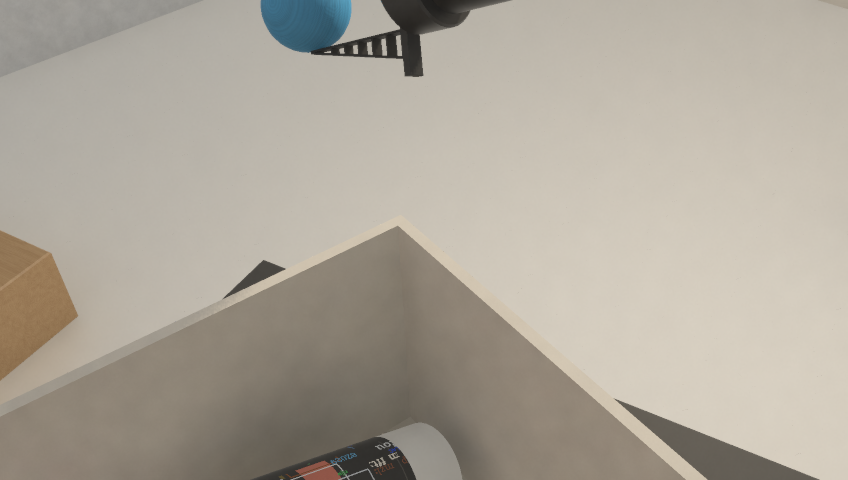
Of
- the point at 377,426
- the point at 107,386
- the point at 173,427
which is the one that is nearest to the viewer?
the point at 107,386

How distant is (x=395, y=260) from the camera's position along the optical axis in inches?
23.68

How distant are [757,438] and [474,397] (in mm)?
1294

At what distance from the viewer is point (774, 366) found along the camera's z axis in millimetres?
1823

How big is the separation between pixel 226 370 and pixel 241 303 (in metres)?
0.055

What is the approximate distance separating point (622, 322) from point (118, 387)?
1.574 metres

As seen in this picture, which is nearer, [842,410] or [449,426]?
[449,426]

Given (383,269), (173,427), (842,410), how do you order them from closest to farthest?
(173,427)
(383,269)
(842,410)

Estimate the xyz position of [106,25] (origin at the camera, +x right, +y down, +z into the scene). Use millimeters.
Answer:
(-1191, -804, 3109)

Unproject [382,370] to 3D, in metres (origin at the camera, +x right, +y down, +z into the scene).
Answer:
(-0.033, 0.104, 0.663)

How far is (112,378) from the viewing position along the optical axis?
500 millimetres

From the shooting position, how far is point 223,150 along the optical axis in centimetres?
252.8

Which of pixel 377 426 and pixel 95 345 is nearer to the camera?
pixel 377 426

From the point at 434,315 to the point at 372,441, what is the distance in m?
0.103

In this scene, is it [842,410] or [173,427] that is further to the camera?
[842,410]

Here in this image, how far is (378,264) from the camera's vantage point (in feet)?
1.944

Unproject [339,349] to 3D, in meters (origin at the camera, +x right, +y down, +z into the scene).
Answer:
(-0.063, 0.081, 0.616)

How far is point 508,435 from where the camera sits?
575mm

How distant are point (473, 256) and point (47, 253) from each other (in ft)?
3.309

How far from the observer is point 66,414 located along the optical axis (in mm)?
493

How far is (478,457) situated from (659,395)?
1.238 meters

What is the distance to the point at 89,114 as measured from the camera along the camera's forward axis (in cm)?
271.0

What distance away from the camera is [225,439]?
59.2 cm
